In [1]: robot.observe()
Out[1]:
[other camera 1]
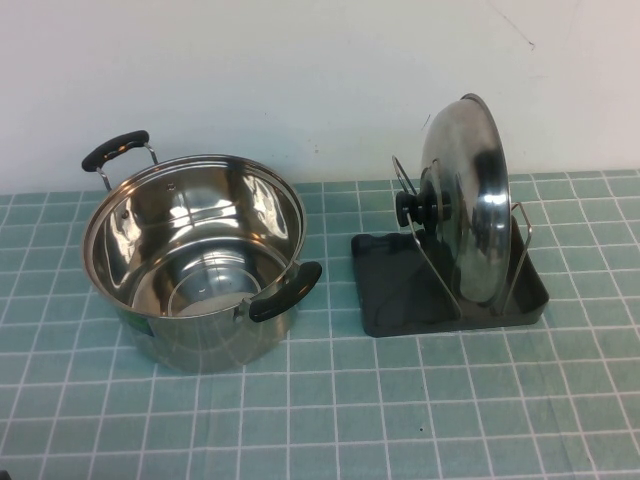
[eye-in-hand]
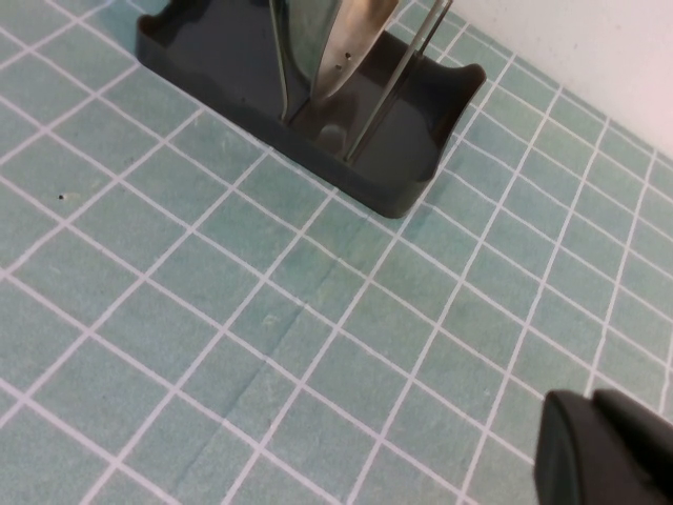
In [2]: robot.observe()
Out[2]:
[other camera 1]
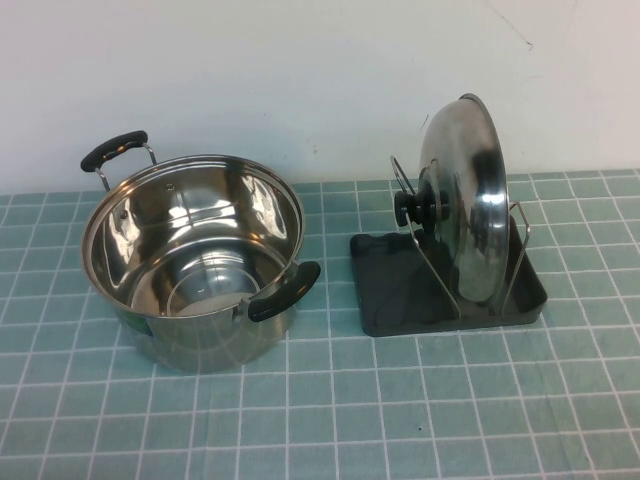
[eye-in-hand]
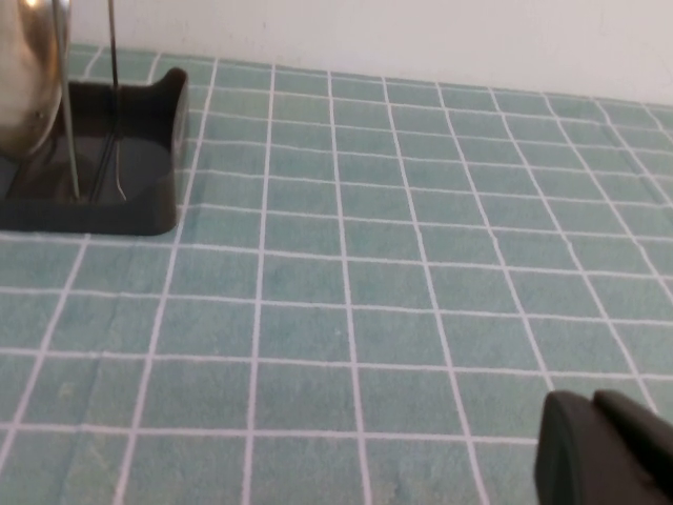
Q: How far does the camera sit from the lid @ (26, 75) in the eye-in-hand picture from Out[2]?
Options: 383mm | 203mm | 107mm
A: 383mm
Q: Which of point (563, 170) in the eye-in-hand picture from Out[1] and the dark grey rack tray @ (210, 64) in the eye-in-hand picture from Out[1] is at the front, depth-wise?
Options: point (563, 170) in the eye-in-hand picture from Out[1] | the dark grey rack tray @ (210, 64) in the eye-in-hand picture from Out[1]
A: the dark grey rack tray @ (210, 64) in the eye-in-hand picture from Out[1]
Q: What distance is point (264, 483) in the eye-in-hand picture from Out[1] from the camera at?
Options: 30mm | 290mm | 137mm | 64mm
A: 290mm
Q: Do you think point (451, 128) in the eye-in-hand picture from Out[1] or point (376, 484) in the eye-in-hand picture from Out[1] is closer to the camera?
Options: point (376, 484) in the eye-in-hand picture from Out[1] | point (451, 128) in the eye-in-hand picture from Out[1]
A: point (376, 484) in the eye-in-hand picture from Out[1]
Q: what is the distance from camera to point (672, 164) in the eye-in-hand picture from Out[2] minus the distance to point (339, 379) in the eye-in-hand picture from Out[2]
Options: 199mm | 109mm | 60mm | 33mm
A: 199mm
